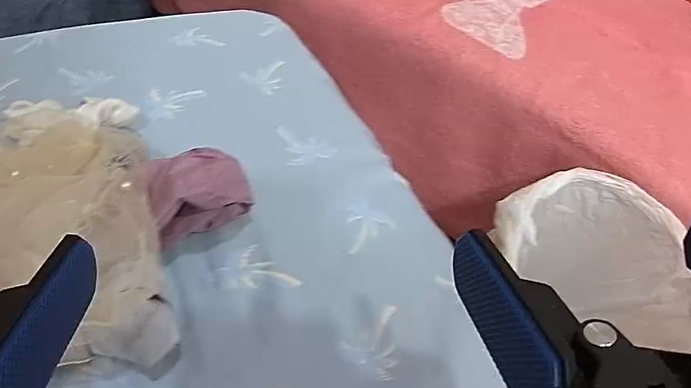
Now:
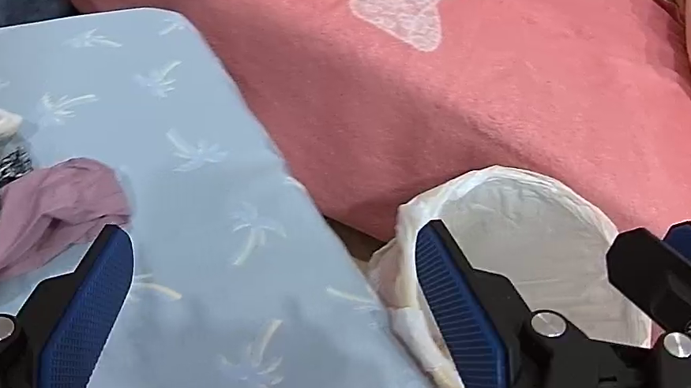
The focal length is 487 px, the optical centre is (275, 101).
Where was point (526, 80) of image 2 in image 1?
[603, 89]
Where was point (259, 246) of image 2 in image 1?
[372, 237]
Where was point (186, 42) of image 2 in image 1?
[288, 44]
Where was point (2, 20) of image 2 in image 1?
[85, 18]
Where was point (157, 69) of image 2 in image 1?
[262, 68]
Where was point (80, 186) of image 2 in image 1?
[212, 173]
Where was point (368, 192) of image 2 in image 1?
[455, 194]
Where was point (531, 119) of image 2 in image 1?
[610, 125]
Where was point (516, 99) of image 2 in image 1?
[596, 106]
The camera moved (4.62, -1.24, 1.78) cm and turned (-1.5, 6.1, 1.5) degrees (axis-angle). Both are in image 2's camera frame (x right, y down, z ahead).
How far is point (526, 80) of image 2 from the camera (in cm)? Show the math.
Match in image 1: (603, 89)
Lens distortion: too large to triangulate
Depth ≈ 47.7 cm
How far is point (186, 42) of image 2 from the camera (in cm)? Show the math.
Match in image 1: (288, 44)
Lens distortion: small
Corrected for the turn = (288, 44) rotated by (1.5, -6.1, -1.5) degrees = (234, 31)
Shift in x = 234 - 186 = 48 px
Pixels from centre = 234 - 275 = -41 px
Depth = (focal length × move right - pixels from centre × move ahead) / shift = (487 × 4.62 - (-41) × 1.78) / 48 = (2249.94 - (-72.98)) / 48 = 2322.92 / 48 = 48.4 cm
